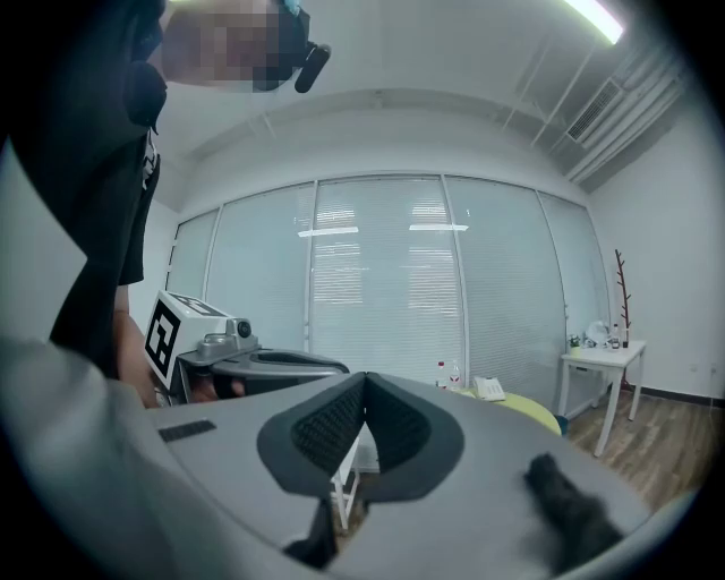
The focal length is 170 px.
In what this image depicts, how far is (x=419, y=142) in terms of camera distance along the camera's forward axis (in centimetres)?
138.8

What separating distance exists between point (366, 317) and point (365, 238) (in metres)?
0.595

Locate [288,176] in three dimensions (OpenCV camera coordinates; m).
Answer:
(-0.743, -1.124, 1.435)

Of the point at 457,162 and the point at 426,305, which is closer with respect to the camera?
the point at 426,305

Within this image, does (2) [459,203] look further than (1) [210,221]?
No

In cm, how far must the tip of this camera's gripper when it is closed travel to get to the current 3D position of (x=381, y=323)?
108.5

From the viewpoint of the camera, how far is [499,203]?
1224mm

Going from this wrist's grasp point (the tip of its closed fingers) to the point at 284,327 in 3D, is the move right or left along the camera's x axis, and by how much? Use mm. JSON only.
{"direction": "left", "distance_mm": 581}

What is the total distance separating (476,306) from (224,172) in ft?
10.148

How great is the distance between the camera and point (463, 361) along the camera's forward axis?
3.486 ft

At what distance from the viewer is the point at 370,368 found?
1126mm

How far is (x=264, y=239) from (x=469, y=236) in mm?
1717

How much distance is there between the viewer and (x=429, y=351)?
110.8cm

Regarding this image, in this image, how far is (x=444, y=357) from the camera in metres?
1.091

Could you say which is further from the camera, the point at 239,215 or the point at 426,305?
the point at 239,215

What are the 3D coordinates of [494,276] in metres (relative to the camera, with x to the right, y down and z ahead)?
(1.015, -0.096, 1.133)

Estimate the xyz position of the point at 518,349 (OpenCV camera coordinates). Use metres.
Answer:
(1.210, 0.470, 1.023)

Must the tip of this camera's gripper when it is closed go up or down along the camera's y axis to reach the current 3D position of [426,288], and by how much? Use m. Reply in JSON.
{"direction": "up", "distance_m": 0.061}

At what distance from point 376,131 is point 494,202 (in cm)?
139.9

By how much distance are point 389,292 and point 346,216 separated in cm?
70.1

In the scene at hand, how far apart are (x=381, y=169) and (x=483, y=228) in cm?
102.3

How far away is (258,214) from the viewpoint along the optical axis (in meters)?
1.401

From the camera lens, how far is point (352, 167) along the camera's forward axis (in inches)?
54.42

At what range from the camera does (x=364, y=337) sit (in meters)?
1.163

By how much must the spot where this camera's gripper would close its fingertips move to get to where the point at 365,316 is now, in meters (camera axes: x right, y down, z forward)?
(0.021, 0.138, 1.078)
